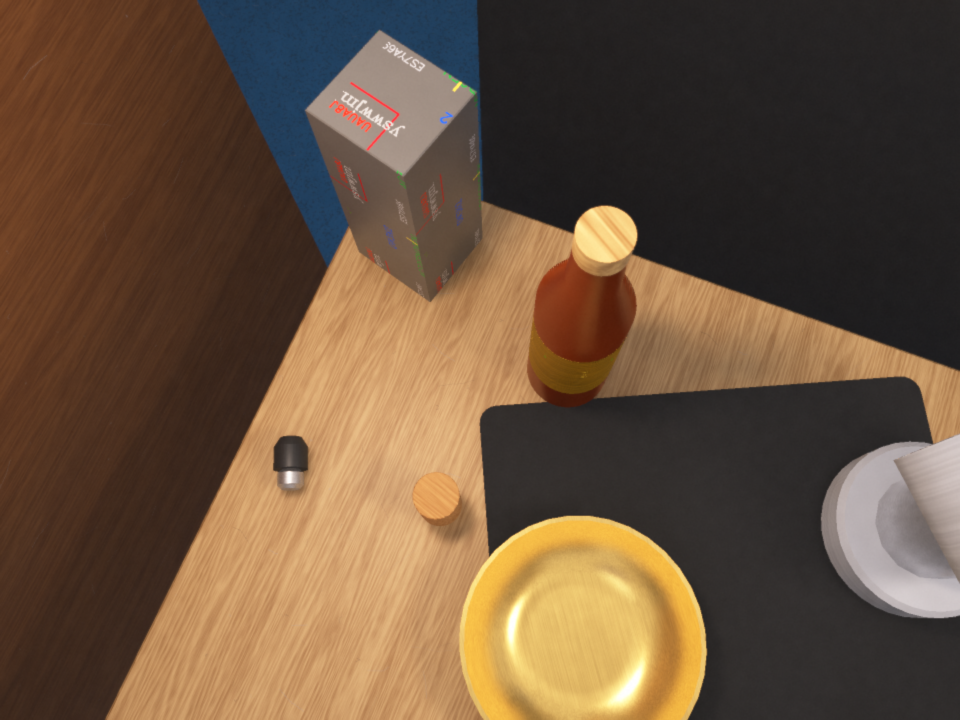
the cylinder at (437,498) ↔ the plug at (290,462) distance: 112 millimeters.
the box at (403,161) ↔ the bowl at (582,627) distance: 330 millimeters.
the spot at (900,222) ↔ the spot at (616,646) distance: 578 millimeters.
